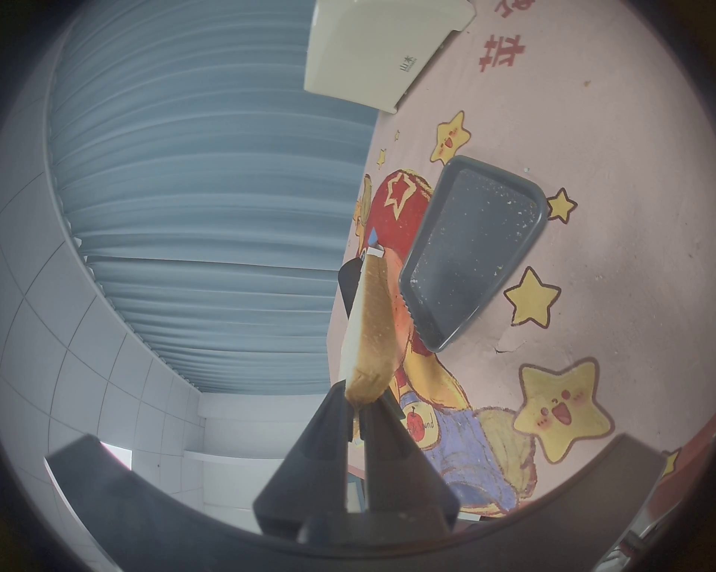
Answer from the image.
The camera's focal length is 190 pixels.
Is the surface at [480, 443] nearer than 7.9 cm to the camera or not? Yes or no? no
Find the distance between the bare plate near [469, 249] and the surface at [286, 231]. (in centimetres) 103.8 cm
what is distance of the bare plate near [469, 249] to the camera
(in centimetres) 13.5 cm
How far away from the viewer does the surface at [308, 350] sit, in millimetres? 2018 mm
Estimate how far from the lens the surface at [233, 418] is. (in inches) 105.1 in
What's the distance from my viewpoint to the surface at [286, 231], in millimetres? 1012 mm
